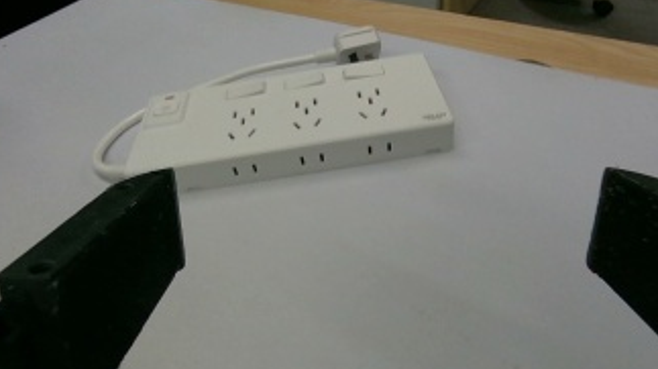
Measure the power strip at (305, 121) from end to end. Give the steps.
Physical size ≈ 21.0 cm
Edge pixels: (131, 149), (443, 100)
Size in pixels = √((443 - 131)² + (149 - 100)²) = 316 px
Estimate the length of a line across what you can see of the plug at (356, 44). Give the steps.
Physical size ≈ 3.5 cm
Edge pixels: (335, 48), (379, 41)
Size in pixels = √((379 - 335)² + (48 - 41)²) = 45 px
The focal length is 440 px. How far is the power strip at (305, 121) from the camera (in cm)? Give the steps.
Depth = focal length × physical size / size in pixels = 440 × 21.0 / 316 = 29.2 cm
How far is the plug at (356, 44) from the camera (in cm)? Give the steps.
Depth = focal length × physical size / size in pixels = 440 × 3.5 / 45 = 34.2 cm
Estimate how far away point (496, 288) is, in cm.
21.8
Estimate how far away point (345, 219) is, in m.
0.262
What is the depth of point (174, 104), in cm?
32.6
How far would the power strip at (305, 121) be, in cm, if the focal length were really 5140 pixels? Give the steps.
Depth = focal length × physical size / size in pixels = 5140 × 21.0 / 316 = 341.6 cm
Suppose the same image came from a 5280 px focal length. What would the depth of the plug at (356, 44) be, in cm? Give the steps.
Depth = focal length × physical size / size in pixels = 5280 × 3.5 / 45 = 410.7 cm
